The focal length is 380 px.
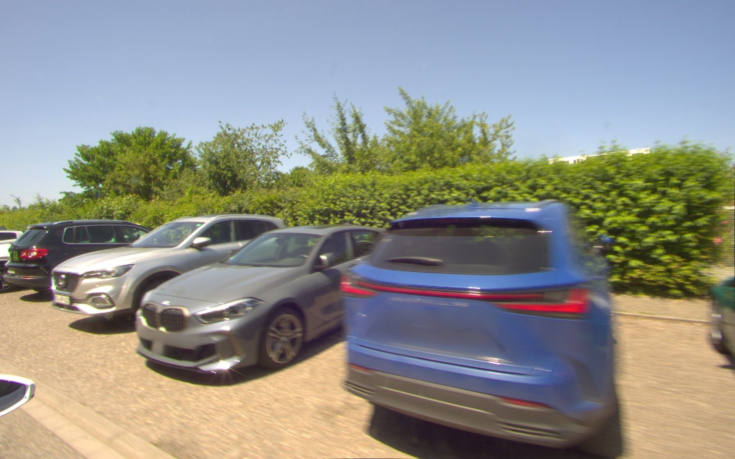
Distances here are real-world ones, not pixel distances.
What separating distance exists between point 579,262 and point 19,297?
1093 cm

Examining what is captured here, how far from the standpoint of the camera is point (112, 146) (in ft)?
106

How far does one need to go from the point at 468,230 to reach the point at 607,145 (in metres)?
6.00

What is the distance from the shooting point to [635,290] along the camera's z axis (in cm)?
680

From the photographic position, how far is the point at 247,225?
8946 millimetres

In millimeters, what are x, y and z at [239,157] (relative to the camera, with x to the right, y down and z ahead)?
(-7947, -4675, 23184)

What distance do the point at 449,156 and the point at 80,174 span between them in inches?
1297

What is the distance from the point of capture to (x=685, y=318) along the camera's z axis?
531 cm

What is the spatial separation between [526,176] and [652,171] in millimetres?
1994

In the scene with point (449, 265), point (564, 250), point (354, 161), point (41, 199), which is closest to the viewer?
point (564, 250)

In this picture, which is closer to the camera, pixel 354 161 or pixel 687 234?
pixel 687 234

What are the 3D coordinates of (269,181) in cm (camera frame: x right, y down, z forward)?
(-666, -362, 2546)

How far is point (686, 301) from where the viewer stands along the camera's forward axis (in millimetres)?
6210

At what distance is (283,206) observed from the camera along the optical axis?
37.0 ft

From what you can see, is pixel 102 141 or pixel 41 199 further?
pixel 102 141

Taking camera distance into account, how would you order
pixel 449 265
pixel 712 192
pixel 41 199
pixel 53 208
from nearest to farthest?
pixel 449 265
pixel 712 192
pixel 53 208
pixel 41 199

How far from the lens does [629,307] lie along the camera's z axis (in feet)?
19.8

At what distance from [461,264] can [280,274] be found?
2255 mm

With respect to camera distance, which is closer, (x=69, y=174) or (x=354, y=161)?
(x=354, y=161)

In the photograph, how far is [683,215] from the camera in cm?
606

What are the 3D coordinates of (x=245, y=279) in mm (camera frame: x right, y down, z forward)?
(-1329, 451, 4077)

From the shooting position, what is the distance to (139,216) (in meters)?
15.9

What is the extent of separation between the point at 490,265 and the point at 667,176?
5.71 meters
